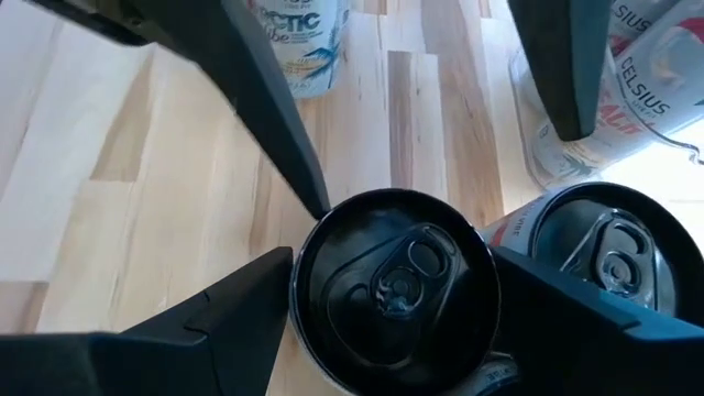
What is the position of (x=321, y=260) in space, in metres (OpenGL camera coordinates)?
(-0.010, -0.016, -0.093)

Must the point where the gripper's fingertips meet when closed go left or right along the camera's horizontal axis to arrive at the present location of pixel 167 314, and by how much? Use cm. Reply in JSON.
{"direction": "left", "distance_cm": 4.5}

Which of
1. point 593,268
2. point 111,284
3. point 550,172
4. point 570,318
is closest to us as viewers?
point 570,318

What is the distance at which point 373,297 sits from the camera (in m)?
0.089

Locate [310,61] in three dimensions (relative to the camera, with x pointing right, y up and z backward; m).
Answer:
(-0.032, 0.091, -0.237)

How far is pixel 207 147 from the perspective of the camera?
25.4 centimetres

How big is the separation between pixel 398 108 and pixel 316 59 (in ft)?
0.249

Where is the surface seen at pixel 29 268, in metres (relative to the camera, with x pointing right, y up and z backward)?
(-0.205, -0.044, -0.219)

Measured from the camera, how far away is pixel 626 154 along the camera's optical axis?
22.4 cm

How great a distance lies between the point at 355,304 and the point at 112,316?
0.659 feet

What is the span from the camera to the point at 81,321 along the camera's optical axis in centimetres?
21.3

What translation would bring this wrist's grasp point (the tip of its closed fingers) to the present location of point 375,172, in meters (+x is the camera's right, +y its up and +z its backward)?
(0.002, 0.037, -0.152)

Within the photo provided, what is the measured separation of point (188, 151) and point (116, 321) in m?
0.118

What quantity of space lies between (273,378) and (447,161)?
18.8 centimetres

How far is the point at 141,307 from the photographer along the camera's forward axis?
21.9cm

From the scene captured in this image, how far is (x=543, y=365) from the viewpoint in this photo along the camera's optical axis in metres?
0.078

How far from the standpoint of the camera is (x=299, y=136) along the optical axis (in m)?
0.086

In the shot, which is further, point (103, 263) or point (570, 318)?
point (103, 263)

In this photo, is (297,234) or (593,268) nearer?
(593,268)

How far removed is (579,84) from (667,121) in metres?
0.145

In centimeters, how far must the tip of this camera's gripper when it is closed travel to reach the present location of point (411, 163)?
16.5

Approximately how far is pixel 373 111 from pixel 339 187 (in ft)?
0.222

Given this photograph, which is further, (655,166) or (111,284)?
(655,166)

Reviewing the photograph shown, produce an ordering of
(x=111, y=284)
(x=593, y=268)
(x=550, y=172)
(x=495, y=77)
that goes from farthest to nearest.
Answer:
(x=495, y=77), (x=550, y=172), (x=111, y=284), (x=593, y=268)

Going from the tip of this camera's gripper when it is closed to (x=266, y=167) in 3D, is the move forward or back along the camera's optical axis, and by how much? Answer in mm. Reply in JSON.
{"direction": "forward", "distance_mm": 145}

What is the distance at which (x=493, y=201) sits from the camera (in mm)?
262

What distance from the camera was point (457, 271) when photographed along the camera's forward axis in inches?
3.67
